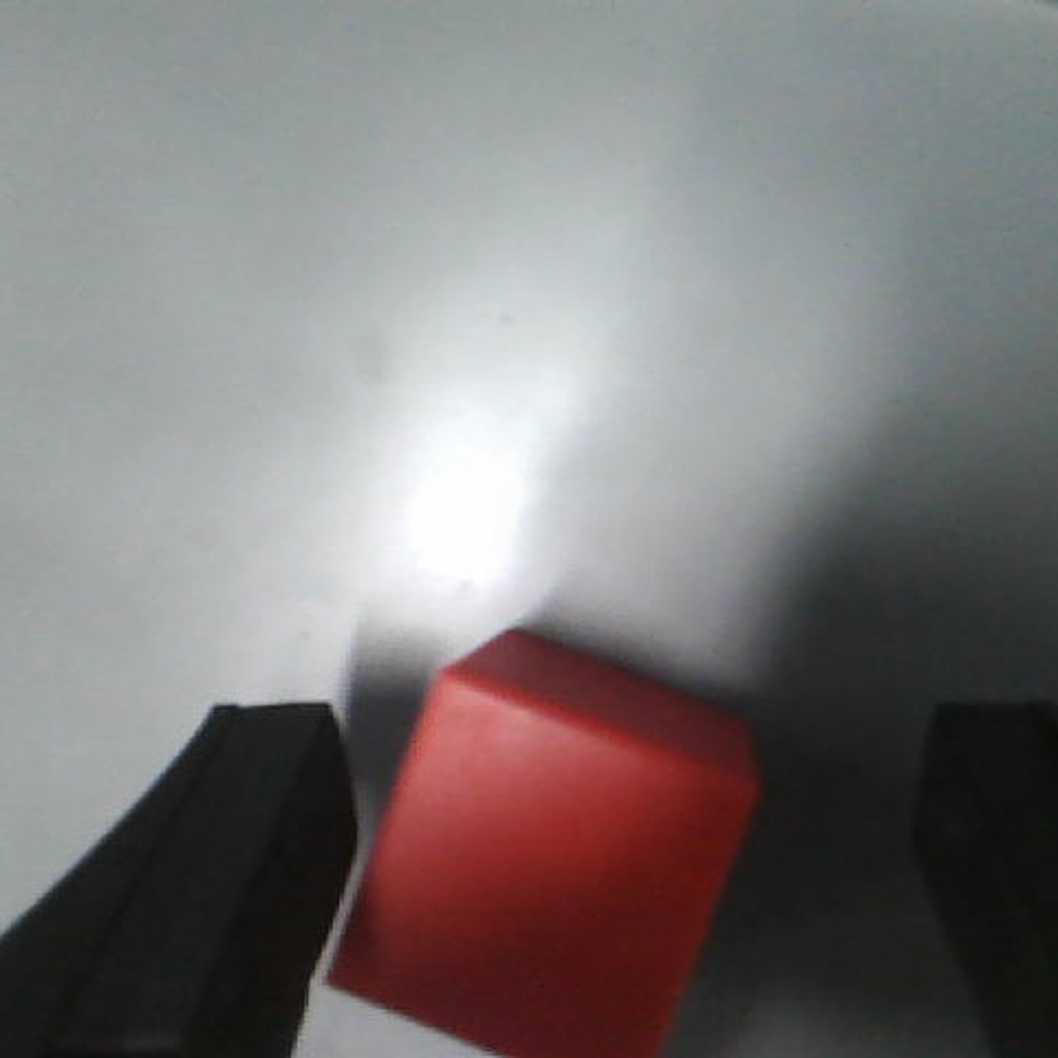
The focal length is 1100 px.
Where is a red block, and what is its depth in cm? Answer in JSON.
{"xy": [563, 827], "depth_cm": 11.2}
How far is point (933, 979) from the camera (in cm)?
14.6
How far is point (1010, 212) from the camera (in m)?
0.146
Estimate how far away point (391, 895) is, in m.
0.112
